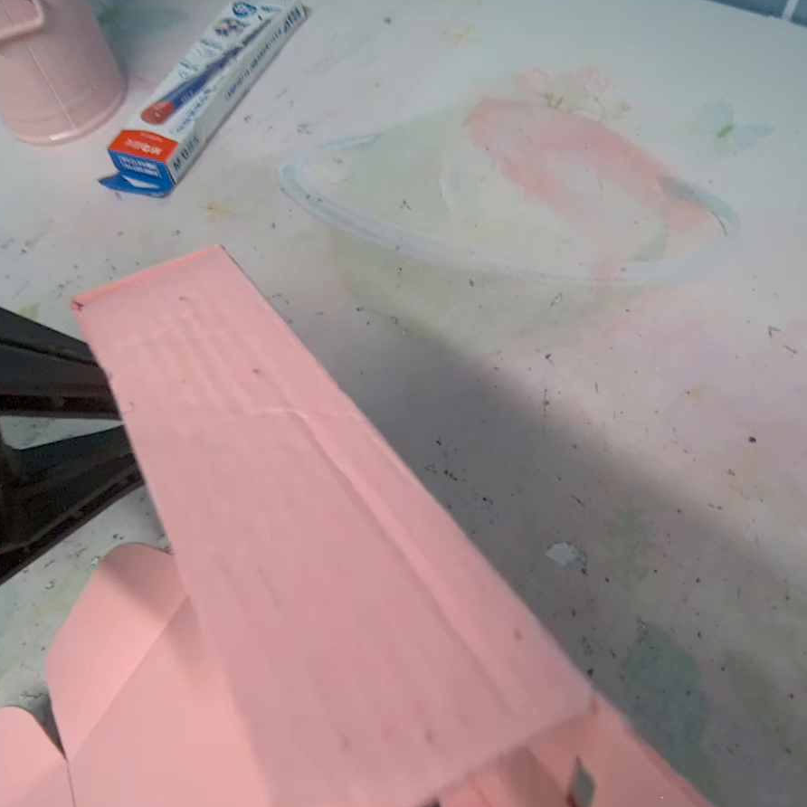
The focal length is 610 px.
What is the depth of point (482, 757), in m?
0.074
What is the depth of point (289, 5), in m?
0.457
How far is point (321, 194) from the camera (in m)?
0.387
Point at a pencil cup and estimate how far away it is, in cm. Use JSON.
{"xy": [22, 26], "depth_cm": 37.0}
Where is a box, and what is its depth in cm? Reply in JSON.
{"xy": [160, 139], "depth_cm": 39.9}
